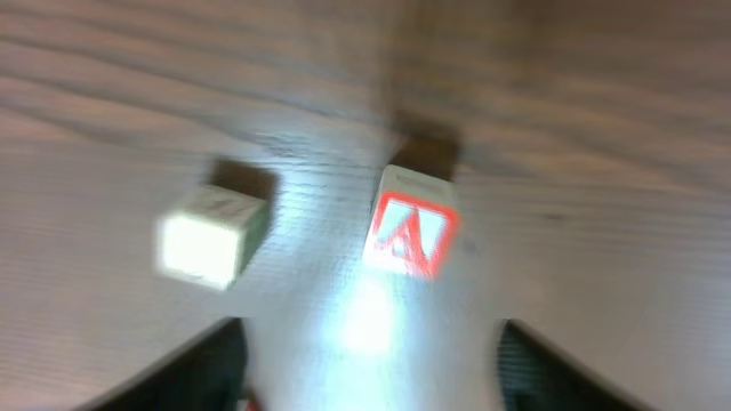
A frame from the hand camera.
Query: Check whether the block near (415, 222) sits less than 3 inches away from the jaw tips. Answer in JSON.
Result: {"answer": true}
